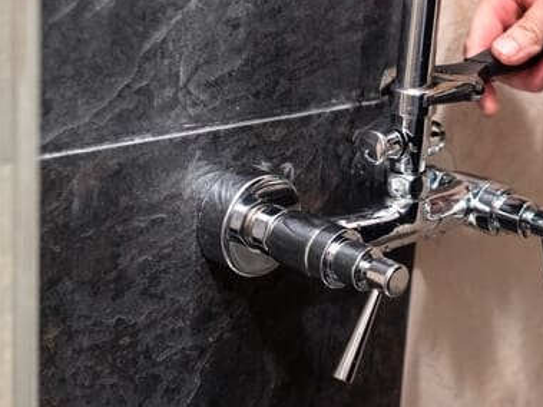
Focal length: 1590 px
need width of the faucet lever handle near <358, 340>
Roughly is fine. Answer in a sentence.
The faucet lever handle near <358, 340> has a width of 1 cm.

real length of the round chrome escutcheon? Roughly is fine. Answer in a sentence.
In the real world, the longest dimension of the round chrome escutcheon is about 6 cm.

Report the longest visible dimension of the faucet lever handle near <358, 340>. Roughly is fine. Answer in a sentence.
End to end, the faucet lever handle near <358, 340> spans about 5 cm.

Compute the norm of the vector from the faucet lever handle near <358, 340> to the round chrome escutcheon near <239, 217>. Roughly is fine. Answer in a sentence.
Between the faucet lever handle near <358, 340> and the round chrome escutcheon near <239, 217>, the distance is 10 cm.

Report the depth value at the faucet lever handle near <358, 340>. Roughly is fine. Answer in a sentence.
The faucet lever handle near <358, 340> has a depth from the camera of 90 cm.

